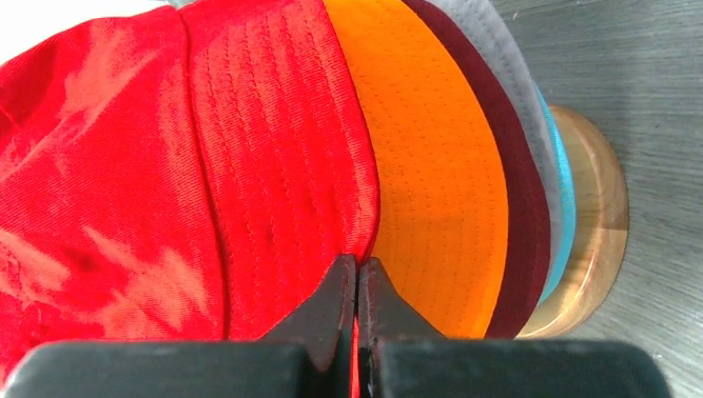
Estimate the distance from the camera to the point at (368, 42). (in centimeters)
About 16.1cm
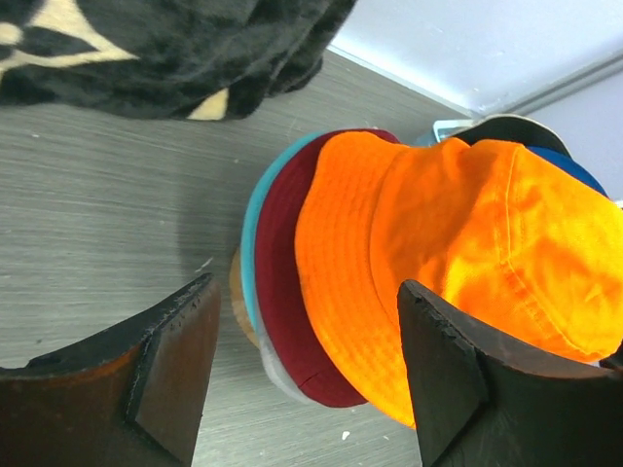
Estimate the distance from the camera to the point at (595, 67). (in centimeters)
About 75.9cm
